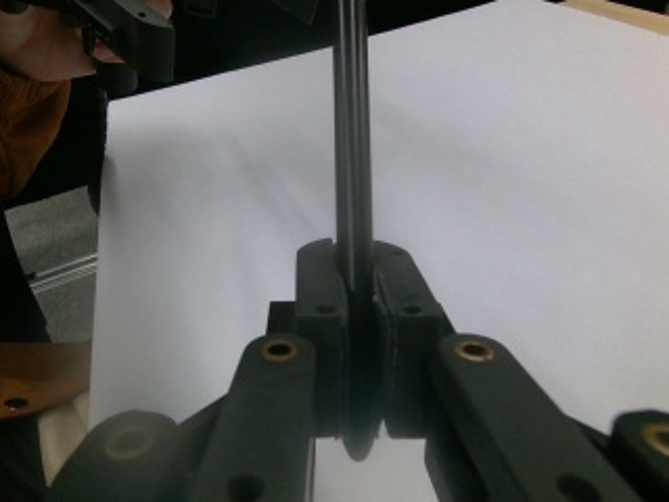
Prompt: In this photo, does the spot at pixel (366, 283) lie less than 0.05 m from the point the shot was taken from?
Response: no

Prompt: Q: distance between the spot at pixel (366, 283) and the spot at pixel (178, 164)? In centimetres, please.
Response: Looks like 30.4 cm.

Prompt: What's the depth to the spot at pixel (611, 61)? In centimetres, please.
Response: Roughly 39.2 cm.

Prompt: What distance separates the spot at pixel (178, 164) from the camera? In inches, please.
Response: The depth is 14.0 in.

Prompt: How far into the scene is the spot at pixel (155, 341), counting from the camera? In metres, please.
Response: Approximately 0.226 m.

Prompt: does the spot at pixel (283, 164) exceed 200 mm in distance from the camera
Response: yes

